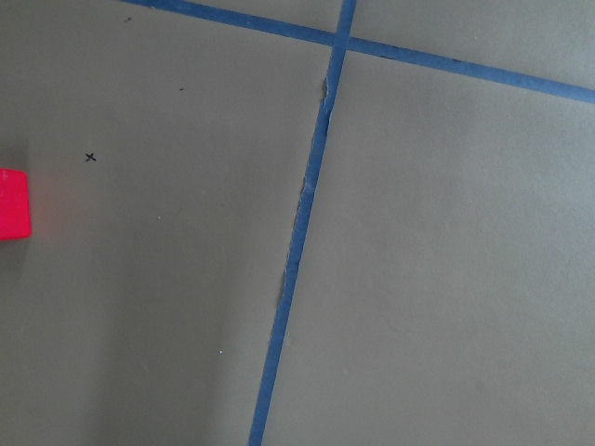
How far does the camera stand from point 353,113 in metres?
0.328

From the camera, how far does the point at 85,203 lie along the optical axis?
0.327 m

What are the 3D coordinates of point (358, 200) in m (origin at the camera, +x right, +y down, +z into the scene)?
(0.046, -0.016, 0.330)

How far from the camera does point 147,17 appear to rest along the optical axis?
1.056 ft

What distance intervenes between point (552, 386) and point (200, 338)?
28.0cm

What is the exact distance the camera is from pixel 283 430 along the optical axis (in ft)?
1.101

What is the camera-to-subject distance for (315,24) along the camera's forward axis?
325 millimetres

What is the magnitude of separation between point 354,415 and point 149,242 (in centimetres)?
20.8

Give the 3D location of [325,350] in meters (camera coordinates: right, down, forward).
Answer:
(0.021, 0.100, 0.334)

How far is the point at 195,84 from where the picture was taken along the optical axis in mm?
324

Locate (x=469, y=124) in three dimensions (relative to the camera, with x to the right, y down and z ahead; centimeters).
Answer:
(13.1, -7.4, 33.0)

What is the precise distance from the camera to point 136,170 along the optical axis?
1.070ft

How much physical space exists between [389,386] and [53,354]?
261mm

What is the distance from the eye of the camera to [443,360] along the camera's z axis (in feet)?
1.103

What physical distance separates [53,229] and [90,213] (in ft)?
0.101

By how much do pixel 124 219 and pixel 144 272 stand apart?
43 millimetres

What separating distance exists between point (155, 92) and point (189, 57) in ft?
0.120

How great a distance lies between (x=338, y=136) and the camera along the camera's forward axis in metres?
0.328
